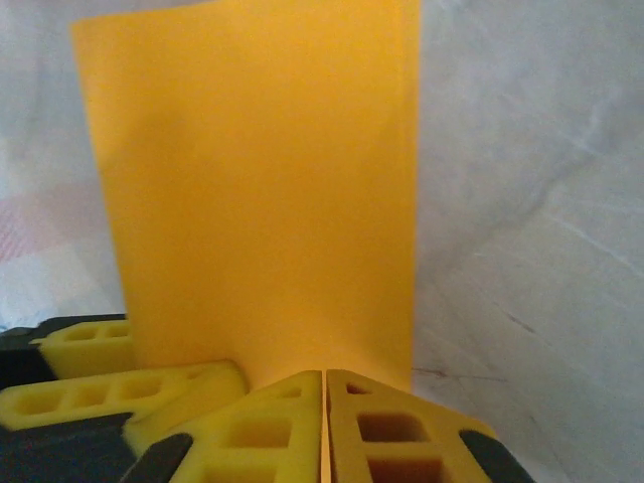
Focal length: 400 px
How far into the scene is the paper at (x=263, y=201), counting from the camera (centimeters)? I'd say 10.4 cm.
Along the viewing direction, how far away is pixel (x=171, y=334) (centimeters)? I'd say 13.2 cm.
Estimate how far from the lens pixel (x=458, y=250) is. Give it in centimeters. About 7.6 cm.
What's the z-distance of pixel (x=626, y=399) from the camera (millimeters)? Close to 65 mm.
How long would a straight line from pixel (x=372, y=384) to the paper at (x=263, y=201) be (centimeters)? They're about 5.3 cm apart.
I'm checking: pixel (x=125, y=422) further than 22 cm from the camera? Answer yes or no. No.
